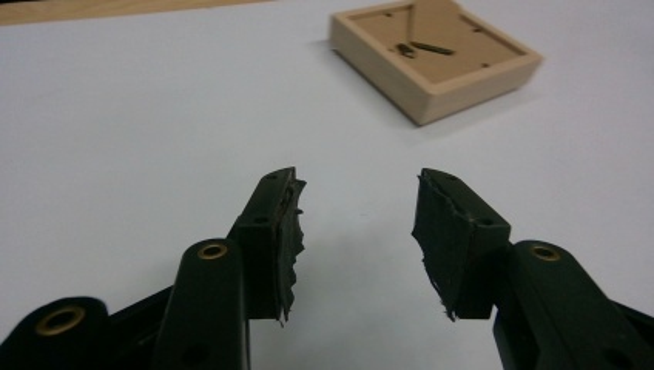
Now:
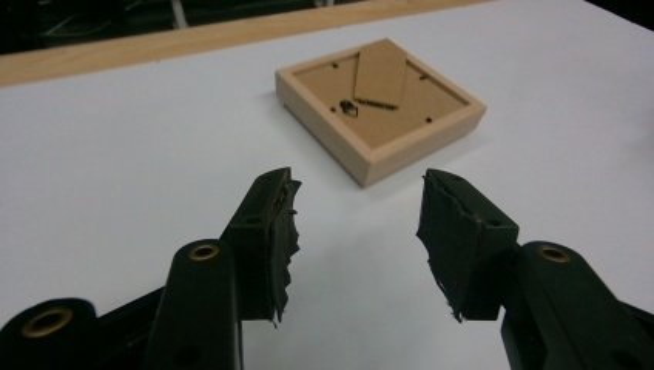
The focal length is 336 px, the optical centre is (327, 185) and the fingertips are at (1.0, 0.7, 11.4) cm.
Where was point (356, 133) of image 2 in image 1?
[416, 70]
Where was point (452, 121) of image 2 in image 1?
[509, 67]
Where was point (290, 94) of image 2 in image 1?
[346, 37]
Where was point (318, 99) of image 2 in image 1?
[376, 40]
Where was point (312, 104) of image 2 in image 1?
[370, 43]
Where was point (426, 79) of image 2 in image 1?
[480, 32]
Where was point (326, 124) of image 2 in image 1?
[385, 61]
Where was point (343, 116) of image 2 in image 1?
[401, 56]
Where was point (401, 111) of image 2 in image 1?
[458, 57]
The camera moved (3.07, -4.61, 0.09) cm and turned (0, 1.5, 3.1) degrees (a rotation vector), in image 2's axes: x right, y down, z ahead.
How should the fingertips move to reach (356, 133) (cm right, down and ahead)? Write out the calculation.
In image 1: (416, 70)
Lens distortion: small
With the camera's turn undone = (416, 70) rotated by (0, -1.5, -3.1) degrees = (400, 66)
Shift in y = 66 − 133 = -67 px
Pixels from centre = 66 − 185 = -119 px
Depth = (focal length × move down − pixels from centre × move ahead) ÷ shift = (336 × (-4.61) − (-119) × 0.09) ÷ (-67) = (-1548.96 − (-10.71)) ÷ (-67) = -1538.25 ÷ (-67) = 23.0 cm
Right of the camera = (x − centre x) × depth ÷ focal length = (356 − 327) × 23.0 ÷ 336 = 2.0 cm
Down from the camera = (y − centre y) × depth ÷ focal length = (133 − 185) × 23.0 ÷ 336 = -3.6 cm
From the fingertips = (right, down, depth) − fingertips = (2.0, -3.6, 23.0) − (1.0, 0.7, 11.4) = (1.0, -4.3, 11.6) cm
Would closing now pinch that exact spot? no
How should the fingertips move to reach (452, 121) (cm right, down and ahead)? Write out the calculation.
In image 1: (509, 67)
Lens distortion: small
With the camera's turn undone = (509, 67) rotated by (0, -1.5, -3.1) degrees = (491, 59)
Shift in y = 59 − 121 = -62 px
Pixels from centre = 59 − 185 = -126 px
Depth = (focal length × move down − pixels from centre × move ahead) ÷ shift = (336 × (-4.61) − (-126) × 0.09) ÷ (-62) = (-1548.96 − (-11.34)) ÷ (-62) = -1537.62 ÷ (-62) = 24.8 cm
Right of the camera = (x − centre x) × depth ÷ focal length = (452 − 327) × 24.8 ÷ 336 = 9.2 cm
Down from the camera = (y − centre y) × depth ÷ focal length = (121 − 185) × 24.8 ÷ 336 = -4.7 cm
From the fingertips = (right, down, depth) − fingertips = (9.2, -4.7, 24.8) − (1.0, 0.7, 11.4) = (8.2, -5.4, 13.4) cm
Would closing now pinch that exact spot? no
